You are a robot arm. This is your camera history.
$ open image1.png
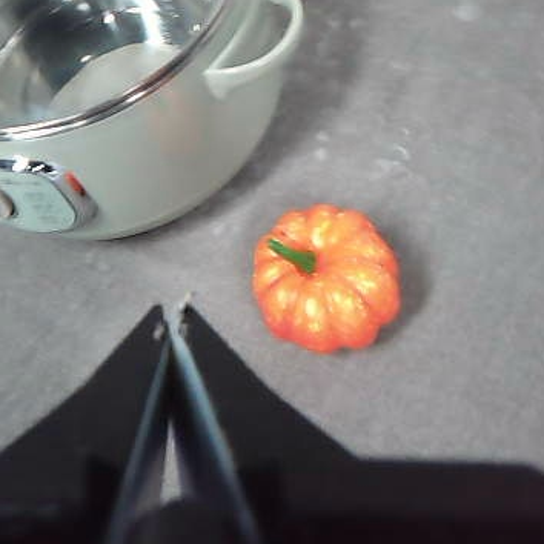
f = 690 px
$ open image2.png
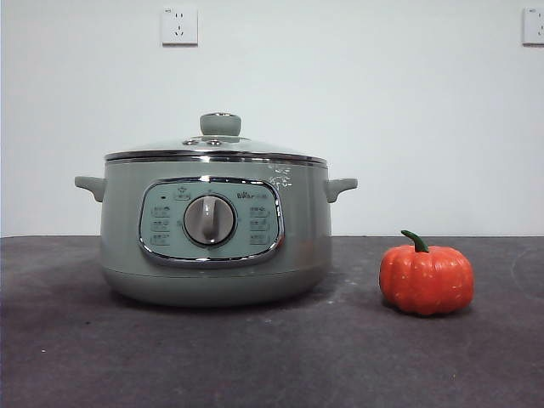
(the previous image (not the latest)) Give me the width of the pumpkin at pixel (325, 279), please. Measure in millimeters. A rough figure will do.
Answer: About 78 millimeters
